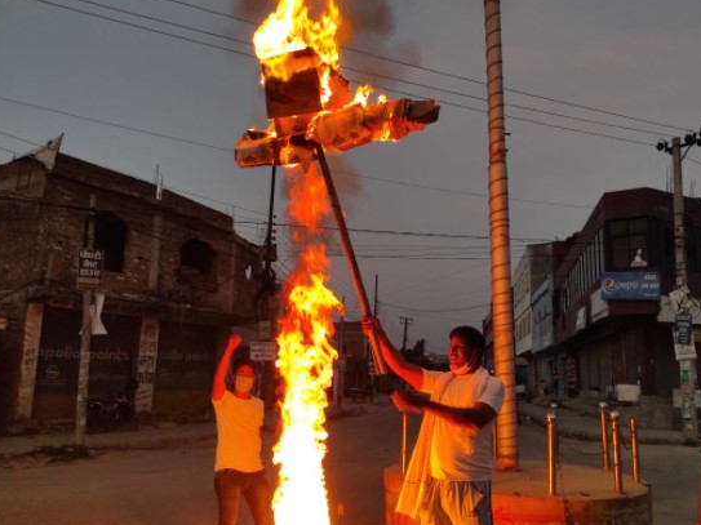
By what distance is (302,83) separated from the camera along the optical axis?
4398 mm

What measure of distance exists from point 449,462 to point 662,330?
27.6m

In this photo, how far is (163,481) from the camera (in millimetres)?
10595

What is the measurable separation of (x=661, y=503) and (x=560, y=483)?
4.96m

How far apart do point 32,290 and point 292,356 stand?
658 inches

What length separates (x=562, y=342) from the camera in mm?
40540

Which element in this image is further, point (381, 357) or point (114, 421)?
point (114, 421)

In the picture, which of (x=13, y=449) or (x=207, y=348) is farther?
(x=207, y=348)

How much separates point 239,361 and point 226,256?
2080cm

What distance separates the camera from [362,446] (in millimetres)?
16729

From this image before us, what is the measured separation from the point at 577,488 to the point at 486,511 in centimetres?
213

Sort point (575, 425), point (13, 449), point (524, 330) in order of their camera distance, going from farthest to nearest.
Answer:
point (524, 330), point (575, 425), point (13, 449)

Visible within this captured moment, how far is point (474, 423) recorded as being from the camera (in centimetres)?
353

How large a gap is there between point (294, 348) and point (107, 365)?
1834cm

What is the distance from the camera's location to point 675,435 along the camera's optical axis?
18225 millimetres

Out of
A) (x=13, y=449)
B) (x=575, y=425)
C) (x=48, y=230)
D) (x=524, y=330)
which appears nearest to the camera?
(x=13, y=449)

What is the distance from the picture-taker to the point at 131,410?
21.4 metres

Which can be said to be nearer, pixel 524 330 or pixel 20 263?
pixel 20 263

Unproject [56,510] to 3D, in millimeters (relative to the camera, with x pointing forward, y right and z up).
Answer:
(8274, -4109, -3464)

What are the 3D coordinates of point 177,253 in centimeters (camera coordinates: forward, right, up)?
(2363, -688, 35)

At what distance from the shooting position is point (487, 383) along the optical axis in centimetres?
375

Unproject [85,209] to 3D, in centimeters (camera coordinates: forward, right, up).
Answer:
(2036, -902, 180)

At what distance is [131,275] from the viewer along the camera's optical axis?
71.5ft
